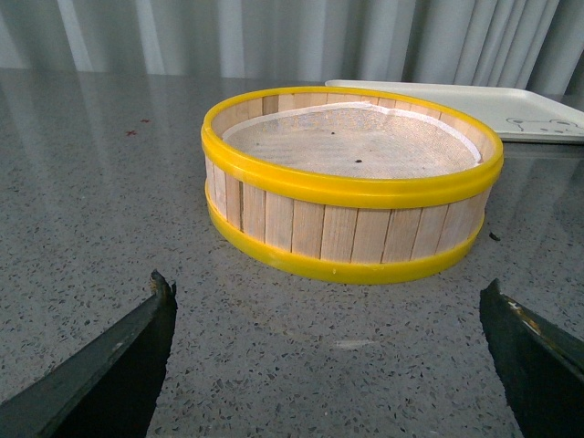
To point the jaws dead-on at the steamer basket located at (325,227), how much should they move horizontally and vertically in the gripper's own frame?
Right 1.0 cm / down 3.3 cm
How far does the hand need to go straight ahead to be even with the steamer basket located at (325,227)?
9.5 cm
